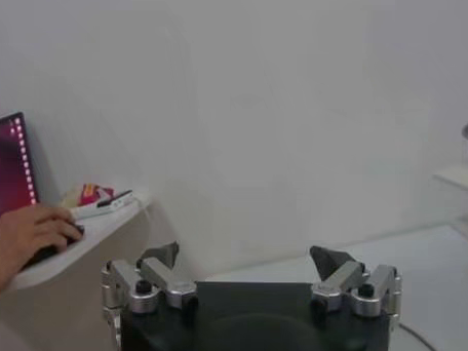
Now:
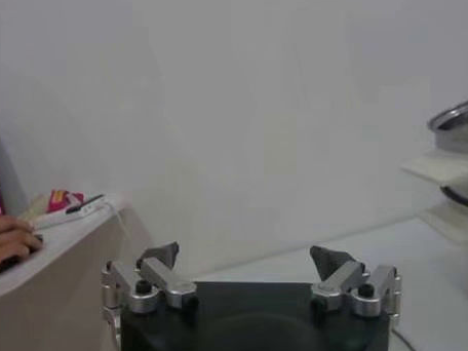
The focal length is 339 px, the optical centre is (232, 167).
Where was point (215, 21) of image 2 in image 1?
[246, 22]
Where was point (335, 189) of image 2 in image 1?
[360, 192]
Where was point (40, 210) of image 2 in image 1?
[72, 203]
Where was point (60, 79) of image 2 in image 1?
[94, 77]
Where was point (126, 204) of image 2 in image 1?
[153, 200]
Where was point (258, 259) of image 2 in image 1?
[280, 259]
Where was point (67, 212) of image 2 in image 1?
[98, 206]
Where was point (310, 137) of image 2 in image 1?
[337, 139]
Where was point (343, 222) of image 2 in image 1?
[368, 226]
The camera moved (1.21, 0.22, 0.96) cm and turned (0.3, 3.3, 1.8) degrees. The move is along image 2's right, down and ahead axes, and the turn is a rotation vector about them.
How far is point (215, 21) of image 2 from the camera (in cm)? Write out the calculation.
In image 1: (246, 22)
Lens distortion: small
Without the rotation = (246, 22) rotated by (-0.3, -3.3, -1.8) degrees = (222, 24)
Parallax in x = 222 − 215 = 7 px, too small to triangulate
Depth by eye ≈ 60.8 cm
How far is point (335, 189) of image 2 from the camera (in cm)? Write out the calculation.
In image 1: (360, 192)
Lens distortion: small
Without the rotation = (360, 192) rotated by (-0.3, -3.3, -1.8) degrees = (339, 190)
Parallax in x = 339 − 335 = 4 px, too small to triangulate
Depth by eye ≈ 65.4 cm
